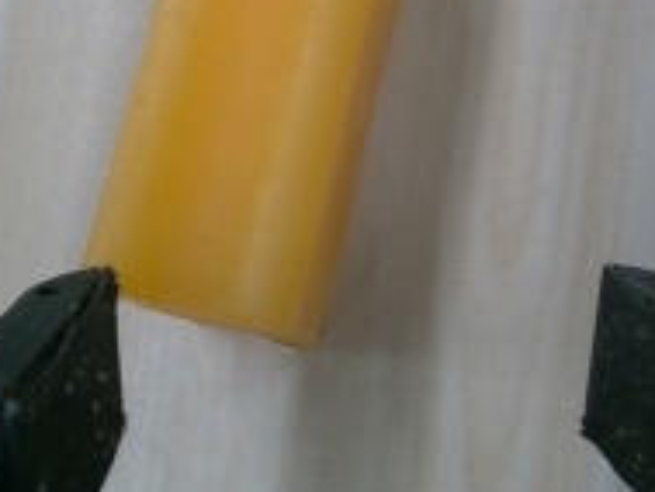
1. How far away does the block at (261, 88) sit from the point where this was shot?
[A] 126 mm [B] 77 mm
[A]
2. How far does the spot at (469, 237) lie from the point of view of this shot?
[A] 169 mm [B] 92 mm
[A]
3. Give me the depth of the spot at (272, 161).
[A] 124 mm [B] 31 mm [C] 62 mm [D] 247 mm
[A]
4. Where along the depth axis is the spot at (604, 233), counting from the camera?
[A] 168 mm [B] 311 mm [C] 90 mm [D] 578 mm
[A]
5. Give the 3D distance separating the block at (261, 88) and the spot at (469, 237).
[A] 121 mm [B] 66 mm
[B]
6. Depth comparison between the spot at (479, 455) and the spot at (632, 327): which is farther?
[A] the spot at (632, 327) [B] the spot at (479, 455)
[B]
